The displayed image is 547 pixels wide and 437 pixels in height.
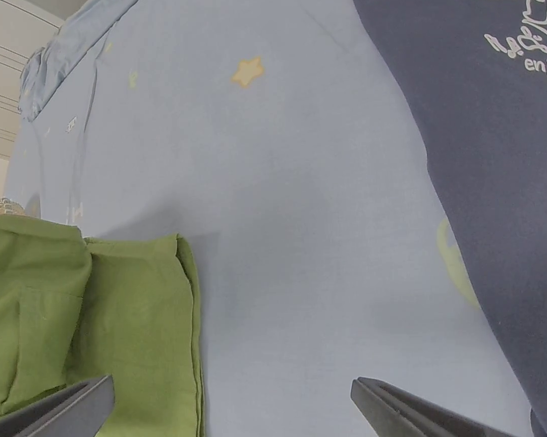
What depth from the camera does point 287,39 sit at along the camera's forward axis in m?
0.227

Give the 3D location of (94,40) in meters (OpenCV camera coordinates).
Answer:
(-0.443, -0.494, 0.523)

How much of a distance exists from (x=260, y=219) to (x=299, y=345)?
0.094 metres

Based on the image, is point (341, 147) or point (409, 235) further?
point (341, 147)

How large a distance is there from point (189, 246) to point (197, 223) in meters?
0.022

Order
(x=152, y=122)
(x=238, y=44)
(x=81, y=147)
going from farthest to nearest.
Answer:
(x=81, y=147) → (x=152, y=122) → (x=238, y=44)

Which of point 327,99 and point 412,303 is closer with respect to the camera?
point 412,303

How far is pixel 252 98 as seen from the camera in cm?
22.8

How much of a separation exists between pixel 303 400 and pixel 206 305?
0.104 meters

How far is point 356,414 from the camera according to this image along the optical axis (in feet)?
0.438

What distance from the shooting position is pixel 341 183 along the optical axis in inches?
6.89

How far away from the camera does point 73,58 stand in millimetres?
560

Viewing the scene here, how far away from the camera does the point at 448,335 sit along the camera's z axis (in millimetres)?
126

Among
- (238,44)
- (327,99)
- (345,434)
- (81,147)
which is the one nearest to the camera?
(345,434)

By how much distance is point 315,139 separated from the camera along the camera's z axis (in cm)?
19.1

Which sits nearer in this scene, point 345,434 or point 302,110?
point 345,434

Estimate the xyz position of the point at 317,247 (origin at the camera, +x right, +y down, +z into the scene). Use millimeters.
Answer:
(29, 19, 172)

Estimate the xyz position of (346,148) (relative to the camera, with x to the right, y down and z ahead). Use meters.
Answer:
(0.051, -0.048, 0.179)

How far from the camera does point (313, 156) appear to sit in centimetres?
18.9

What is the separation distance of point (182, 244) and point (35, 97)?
3.230 ft

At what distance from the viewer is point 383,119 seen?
0.172 meters

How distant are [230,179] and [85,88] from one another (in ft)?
1.703

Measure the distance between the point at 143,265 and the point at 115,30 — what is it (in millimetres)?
603
